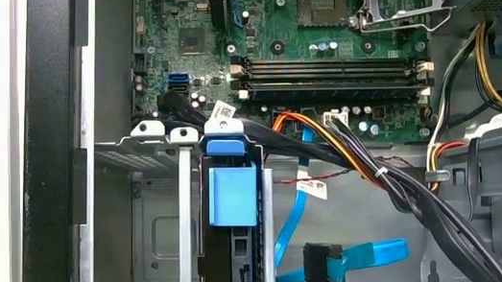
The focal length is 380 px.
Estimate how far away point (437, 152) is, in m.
0.289
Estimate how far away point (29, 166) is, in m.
0.153
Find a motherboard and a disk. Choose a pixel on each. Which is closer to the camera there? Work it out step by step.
Motherboard: pixel (304, 11), depth ≈ 31.5 cm
Disk: pixel (229, 223), depth ≈ 16.7 cm
Compare the depths: 16.7 < 31.5
Answer: disk
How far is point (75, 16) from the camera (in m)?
0.161
